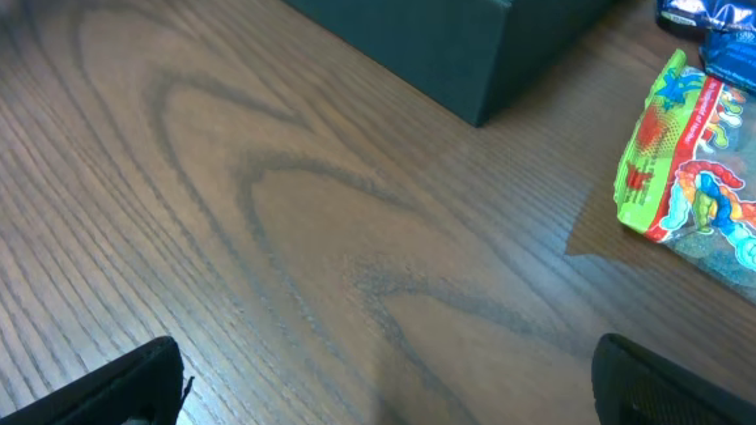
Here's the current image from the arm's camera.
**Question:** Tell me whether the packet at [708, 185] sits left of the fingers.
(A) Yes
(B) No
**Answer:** B

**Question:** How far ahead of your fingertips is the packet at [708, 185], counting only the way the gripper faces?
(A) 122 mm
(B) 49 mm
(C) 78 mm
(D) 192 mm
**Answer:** A

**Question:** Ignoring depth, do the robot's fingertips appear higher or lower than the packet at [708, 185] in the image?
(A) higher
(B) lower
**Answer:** B

